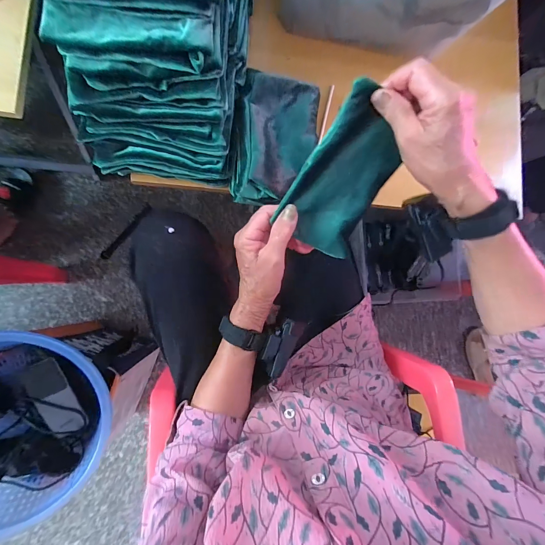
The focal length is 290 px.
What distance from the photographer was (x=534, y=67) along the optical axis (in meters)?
0.599

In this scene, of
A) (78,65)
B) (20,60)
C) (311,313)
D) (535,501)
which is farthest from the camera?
(311,313)

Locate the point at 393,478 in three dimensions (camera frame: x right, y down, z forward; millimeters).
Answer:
(94, 161, 226)

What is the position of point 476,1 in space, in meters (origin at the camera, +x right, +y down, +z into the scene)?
(0.251, -0.333, 0.356)

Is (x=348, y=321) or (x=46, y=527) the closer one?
(x=348, y=321)

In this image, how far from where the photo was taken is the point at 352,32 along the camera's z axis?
41.6 centimetres

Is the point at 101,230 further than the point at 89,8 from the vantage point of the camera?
Yes

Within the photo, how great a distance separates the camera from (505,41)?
0.504 metres

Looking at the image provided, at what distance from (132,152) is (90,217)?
587mm

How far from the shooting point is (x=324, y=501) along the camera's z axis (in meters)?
0.232

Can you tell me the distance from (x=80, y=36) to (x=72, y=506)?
1.016 metres

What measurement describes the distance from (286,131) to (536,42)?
63.4cm

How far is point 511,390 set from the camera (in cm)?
28.9

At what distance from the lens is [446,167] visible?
26.1 centimetres

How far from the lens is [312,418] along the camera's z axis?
32.2 centimetres

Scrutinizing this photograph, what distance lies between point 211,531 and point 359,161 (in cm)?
35.5

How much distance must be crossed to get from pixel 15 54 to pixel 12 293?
0.682 metres

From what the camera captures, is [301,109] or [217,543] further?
[301,109]

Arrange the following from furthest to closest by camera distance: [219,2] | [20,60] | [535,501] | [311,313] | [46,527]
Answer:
1. [46,527]
2. [311,313]
3. [20,60]
4. [219,2]
5. [535,501]

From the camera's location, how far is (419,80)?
0.258 meters

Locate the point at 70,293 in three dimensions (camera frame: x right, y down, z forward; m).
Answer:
(-0.553, 0.056, 0.791)

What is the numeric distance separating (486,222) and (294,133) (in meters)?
0.244

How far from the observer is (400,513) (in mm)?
208
